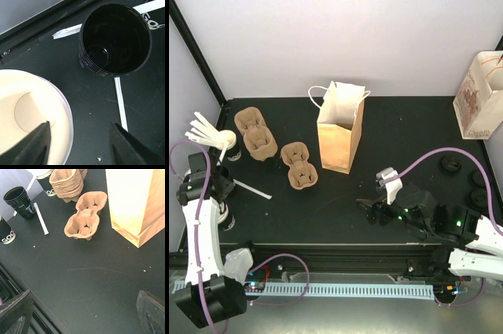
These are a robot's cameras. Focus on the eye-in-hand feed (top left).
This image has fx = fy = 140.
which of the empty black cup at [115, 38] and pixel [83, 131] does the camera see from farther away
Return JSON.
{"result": "pixel [83, 131]"}
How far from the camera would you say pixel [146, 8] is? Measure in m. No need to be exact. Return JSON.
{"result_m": 0.19}
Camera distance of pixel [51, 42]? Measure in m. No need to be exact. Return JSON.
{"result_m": 0.26}
